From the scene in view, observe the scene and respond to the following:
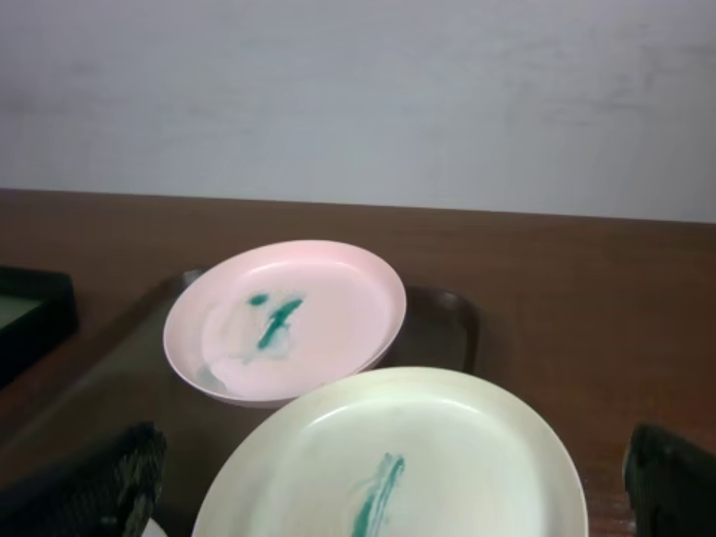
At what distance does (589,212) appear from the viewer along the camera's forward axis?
58.9 cm

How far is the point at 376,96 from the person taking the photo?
0.585 metres

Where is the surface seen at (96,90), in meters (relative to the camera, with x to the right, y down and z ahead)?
(-0.349, -0.239, 0.667)

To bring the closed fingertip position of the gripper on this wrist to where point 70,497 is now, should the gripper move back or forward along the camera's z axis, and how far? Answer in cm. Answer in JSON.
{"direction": "back", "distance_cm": 2.2}

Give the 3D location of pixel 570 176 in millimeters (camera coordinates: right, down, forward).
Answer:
(261, -112, 574)

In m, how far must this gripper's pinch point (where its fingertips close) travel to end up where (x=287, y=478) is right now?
0.202

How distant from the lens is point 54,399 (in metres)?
0.360

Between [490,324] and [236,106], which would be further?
[236,106]

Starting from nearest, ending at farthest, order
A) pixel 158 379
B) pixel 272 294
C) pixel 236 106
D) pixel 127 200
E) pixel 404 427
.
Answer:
pixel 404 427 → pixel 158 379 → pixel 272 294 → pixel 236 106 → pixel 127 200

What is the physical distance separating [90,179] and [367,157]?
425 mm

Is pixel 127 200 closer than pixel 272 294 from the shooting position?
No

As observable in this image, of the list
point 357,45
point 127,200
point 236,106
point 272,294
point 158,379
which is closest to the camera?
point 158,379

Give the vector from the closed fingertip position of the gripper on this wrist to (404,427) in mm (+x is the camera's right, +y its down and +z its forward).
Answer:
(22, 61, 196)

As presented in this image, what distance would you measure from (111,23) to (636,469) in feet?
2.382

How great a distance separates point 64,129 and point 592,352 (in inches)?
28.98

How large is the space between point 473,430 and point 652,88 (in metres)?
0.452

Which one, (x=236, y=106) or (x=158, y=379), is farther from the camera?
(x=236, y=106)

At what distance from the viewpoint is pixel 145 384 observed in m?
0.369

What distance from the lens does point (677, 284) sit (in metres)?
0.445

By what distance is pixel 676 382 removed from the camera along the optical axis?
33.4 centimetres

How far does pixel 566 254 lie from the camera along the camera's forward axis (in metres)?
0.510

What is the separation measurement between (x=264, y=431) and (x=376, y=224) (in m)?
0.353

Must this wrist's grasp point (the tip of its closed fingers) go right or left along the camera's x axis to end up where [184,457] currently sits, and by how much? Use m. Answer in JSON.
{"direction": "left", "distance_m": 0.113}

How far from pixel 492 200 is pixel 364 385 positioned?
0.381 m

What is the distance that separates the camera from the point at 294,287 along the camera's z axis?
0.448m

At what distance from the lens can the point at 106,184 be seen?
2.416 ft

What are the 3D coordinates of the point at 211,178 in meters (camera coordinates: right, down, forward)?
(-0.204, -0.126, 0.691)
